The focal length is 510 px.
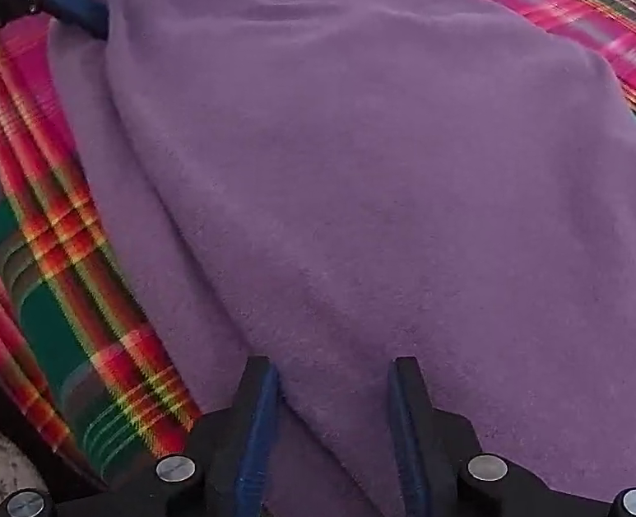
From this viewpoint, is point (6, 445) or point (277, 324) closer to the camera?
point (277, 324)

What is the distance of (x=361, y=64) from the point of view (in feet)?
0.649

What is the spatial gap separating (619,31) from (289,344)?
36.2 cm

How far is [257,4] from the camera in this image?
22.9 centimetres

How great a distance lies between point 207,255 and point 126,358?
0.037m

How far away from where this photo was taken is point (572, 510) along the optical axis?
0.221 ft

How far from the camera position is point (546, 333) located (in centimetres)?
13.0

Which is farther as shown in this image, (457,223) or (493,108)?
(493,108)

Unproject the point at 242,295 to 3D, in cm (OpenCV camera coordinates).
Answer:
(-2.0, 1.0, 13.4)

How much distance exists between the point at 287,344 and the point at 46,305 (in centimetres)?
7.9

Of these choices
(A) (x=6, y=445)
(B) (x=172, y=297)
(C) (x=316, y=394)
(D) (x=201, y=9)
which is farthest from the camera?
(D) (x=201, y=9)

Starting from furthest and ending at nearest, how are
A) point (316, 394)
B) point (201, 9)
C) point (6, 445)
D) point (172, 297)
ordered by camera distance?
point (201, 9), point (6, 445), point (172, 297), point (316, 394)

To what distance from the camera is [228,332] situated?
133mm

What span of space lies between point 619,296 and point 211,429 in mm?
126

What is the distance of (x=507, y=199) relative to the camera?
15.9 cm

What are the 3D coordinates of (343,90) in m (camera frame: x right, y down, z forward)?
(0.009, -0.064, 0.187)

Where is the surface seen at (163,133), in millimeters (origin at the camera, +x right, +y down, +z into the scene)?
(-54, -43, 169)

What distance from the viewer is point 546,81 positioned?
19.8cm

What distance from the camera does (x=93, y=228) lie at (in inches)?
6.25

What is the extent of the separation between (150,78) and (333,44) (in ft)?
0.259

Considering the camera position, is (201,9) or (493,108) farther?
(201,9)

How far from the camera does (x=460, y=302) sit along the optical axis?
0.133 m

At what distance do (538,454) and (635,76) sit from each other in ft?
0.914
